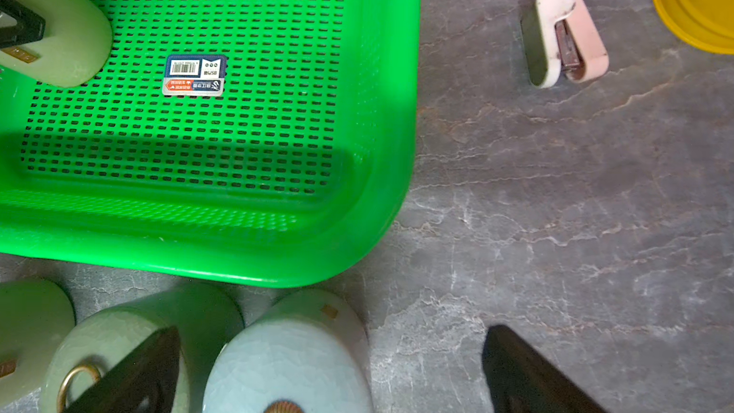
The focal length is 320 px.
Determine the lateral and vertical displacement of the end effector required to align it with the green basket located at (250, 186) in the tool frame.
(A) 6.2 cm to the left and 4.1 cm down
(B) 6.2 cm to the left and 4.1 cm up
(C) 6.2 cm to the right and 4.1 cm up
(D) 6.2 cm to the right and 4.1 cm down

A

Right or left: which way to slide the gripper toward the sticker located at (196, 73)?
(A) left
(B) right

A

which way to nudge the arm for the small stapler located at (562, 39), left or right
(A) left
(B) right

B

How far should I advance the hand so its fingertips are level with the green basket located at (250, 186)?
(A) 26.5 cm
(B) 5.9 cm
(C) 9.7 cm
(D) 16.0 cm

D

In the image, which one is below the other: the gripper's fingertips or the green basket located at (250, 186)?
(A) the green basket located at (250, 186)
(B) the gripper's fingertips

B

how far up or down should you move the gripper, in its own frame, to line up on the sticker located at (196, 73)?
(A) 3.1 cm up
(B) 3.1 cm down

A

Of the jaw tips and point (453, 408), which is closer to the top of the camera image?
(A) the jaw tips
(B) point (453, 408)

A

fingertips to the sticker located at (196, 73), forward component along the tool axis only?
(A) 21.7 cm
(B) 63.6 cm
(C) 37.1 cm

A

